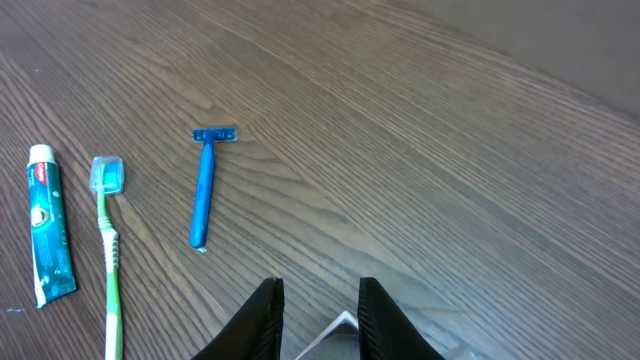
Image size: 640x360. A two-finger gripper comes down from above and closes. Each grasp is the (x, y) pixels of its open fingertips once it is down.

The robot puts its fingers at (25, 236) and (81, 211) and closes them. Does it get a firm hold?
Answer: Yes

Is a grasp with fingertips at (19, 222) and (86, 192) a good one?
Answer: Yes

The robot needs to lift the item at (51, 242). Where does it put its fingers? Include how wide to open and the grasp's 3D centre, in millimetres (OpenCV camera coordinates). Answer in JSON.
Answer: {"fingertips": [[28, 227], [79, 206]], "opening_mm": 44, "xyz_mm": [-231, 34, 282]}

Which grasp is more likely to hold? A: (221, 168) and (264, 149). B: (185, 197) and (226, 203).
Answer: B

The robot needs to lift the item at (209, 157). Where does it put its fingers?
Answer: [[189, 182], [227, 186]]

